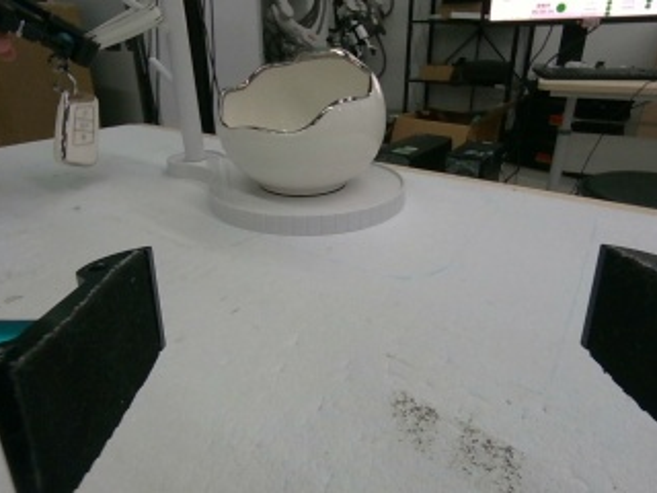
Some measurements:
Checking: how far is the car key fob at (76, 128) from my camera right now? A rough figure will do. 37 cm
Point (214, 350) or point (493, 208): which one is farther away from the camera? Point (493, 208)
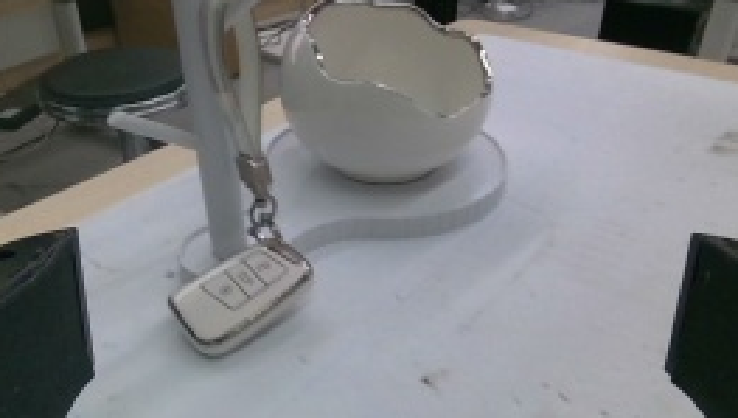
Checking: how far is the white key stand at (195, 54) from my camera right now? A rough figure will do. 27 cm
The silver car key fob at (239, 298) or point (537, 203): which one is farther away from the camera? Point (537, 203)
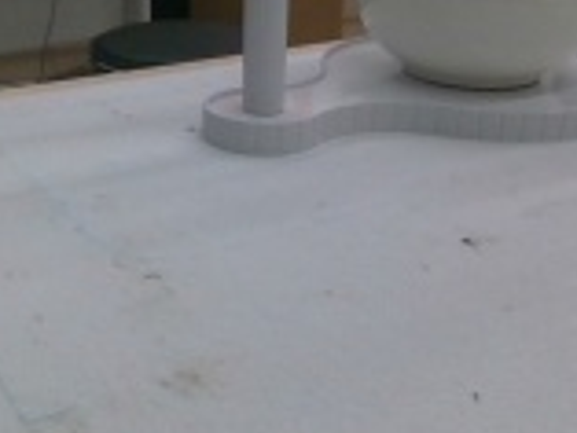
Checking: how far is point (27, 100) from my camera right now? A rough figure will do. 43 cm
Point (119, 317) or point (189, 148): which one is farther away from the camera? Point (189, 148)
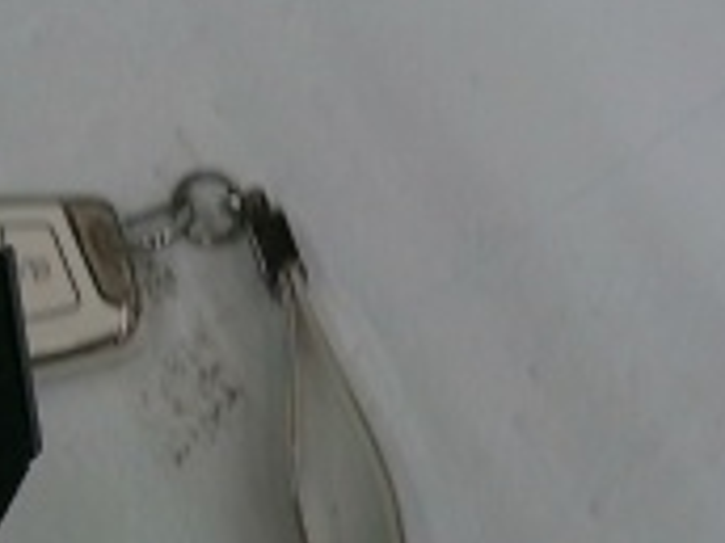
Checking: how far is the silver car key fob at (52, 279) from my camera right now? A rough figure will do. 21 cm
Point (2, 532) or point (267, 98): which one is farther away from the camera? Point (267, 98)
